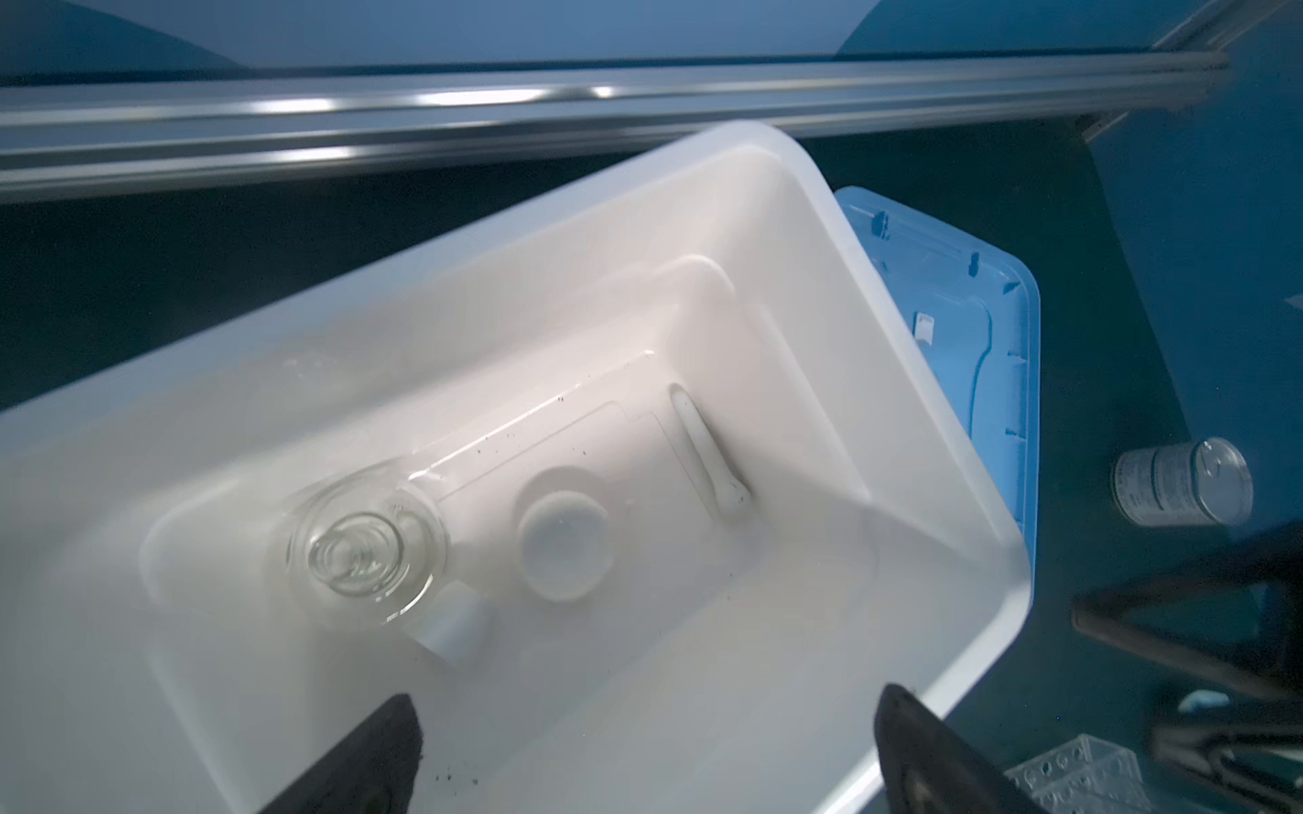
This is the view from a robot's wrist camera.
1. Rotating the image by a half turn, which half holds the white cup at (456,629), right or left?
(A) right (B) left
A
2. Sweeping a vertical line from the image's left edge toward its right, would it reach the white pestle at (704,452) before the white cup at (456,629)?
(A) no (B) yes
A
